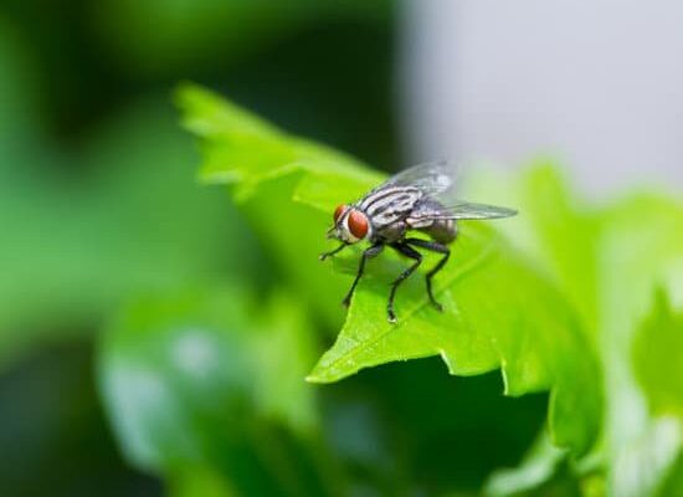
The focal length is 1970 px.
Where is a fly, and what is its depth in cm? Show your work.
Location: (402, 219)
Edges: (321, 259), (512, 209)
Apparent span = sqrt((512 - 321)**2 + (259 - 209)**2) = 197 px
Real span ~ 1.2 cm
Depth = focal length * real span / apparent span = 1970 * 1.2 / 197 = 12.0 cm
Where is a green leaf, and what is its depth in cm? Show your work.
Location: (468, 283)
Edges: (178, 97), (599, 410)
Apparent span = sqrt((599 - 178)**2 + (410 - 97)**2) = 525 px
Real span ~ 2.9 cm
Depth = focal length * real span / apparent span = 1970 * 2.9 / 525 = 10.9 cm
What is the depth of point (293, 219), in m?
0.116
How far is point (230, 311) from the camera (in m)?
0.135
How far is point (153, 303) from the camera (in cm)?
13.2
